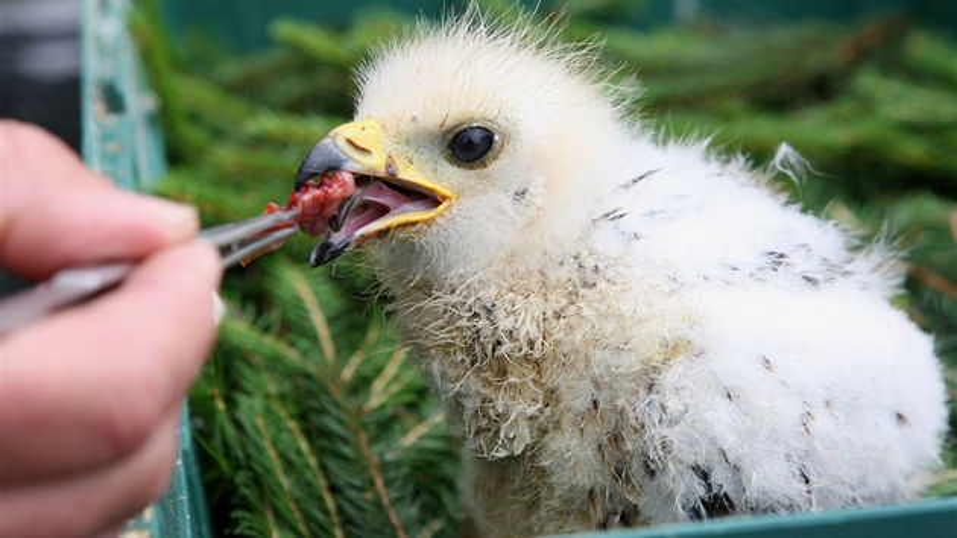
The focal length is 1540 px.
Find the distance between the piece of red meat seen at (313,204) and the surface at (693,295). 3.1 inches
Find the distance between the surface at (849,392) and the surface at (652,295). 1.8 inches
the depth at the surface at (849,392)? It's about 12.2 inches away.
how far away is the piece of red meat from the camera in this shot Approximately 12.4 inches.
the depth at the surface at (693,295)? 12.2 inches, roughly.
Please report the distance between the lens and the surface at (884,380). 12.5 inches from the camera.
